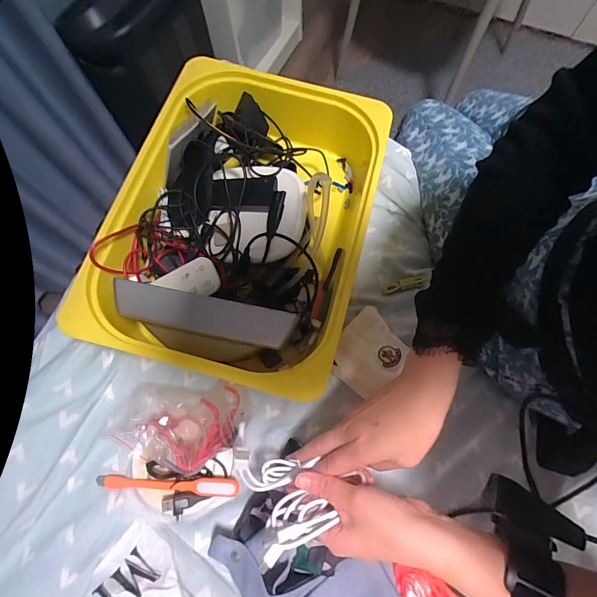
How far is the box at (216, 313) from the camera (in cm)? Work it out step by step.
Edge pixels: (114, 296), (291, 333)
Physical size ≈ 20.1 cm
Apparent size = √((291 - 114)² + (333 - 296)²) = 181 px
Focal length ≈ 350 px
Distance = focal length × physical size / apparent size = 350 × 20.1 / 181 = 38.9 cm
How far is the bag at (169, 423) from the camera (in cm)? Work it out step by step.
Edge pixels: (107, 429), (237, 429)
Physical size ≈ 14.6 cm
Apparent size = 237 - 107 = 130 px
Distance = focal length × physical size / apparent size = 350 × 14.6 / 130 = 39.3 cm
